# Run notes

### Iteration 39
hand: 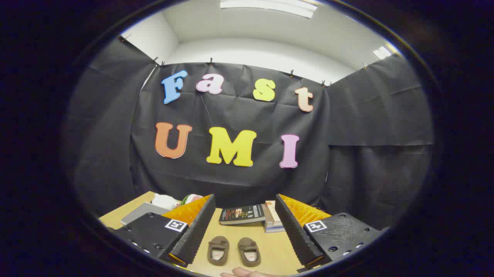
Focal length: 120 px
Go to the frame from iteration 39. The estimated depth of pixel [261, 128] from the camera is 98.5 centimeters.

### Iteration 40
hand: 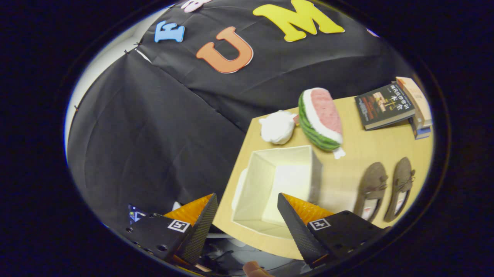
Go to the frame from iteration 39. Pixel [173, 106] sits 89.3 centimeters from the camera.

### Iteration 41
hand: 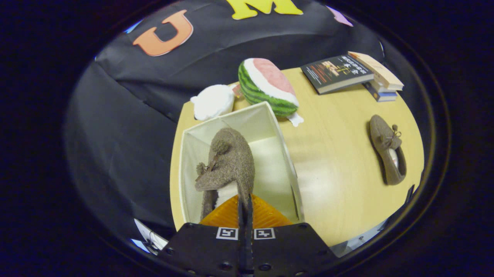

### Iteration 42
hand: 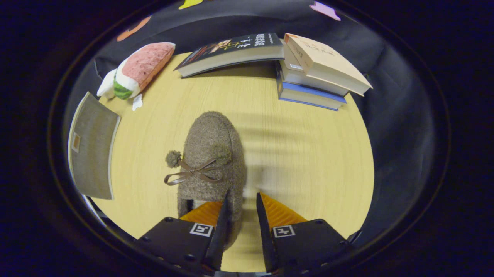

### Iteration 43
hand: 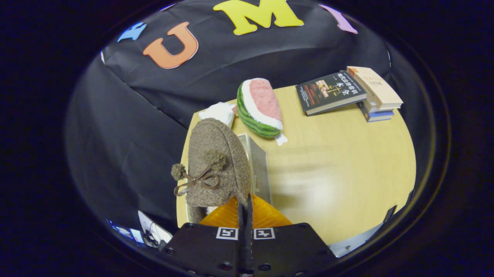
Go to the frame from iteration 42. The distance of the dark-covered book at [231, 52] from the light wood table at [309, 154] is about 27.2 centimeters.
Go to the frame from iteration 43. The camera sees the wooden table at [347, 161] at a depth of 30.5 centimeters.
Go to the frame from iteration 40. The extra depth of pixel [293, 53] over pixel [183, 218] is 35.2 centimeters.
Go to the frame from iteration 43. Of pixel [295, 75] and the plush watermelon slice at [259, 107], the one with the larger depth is pixel [295, 75].
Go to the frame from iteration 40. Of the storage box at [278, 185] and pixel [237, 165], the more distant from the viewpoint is pixel [237, 165].
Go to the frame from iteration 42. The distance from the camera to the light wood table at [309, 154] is 19.7 centimeters.
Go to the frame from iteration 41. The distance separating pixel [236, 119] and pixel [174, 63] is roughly 60.3 centimeters.
